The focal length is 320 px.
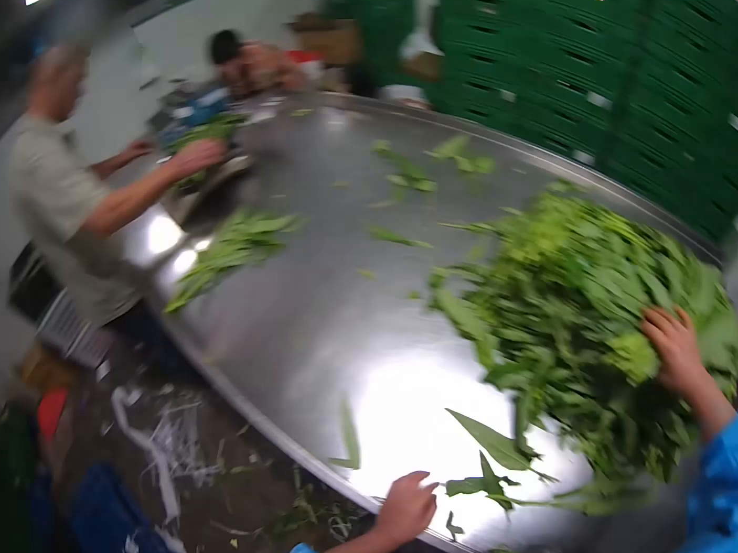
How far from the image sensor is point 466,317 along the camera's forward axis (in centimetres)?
62.8

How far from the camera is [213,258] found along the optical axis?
809 millimetres

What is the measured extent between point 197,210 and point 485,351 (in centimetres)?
95.8

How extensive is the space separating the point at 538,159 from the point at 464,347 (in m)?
0.688

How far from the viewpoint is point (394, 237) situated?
774 mm

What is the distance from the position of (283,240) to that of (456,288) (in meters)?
0.444

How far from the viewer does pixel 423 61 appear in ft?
7.238

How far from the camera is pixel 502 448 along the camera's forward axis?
0.475m

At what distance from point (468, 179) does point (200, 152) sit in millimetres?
760

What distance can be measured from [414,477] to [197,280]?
682mm

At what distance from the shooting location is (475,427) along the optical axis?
513 millimetres

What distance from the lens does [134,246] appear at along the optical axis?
1.467 metres

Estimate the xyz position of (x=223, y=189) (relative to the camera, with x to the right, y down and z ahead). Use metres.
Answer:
(-0.481, -0.287, 0.960)

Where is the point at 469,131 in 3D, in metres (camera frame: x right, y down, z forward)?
(0.346, -0.515, 1.012)

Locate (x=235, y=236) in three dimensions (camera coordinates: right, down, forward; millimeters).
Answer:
(-371, -113, 840)

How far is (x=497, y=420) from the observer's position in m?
0.532

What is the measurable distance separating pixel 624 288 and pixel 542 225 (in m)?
0.181

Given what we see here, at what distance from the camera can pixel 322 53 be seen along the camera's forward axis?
2075 millimetres
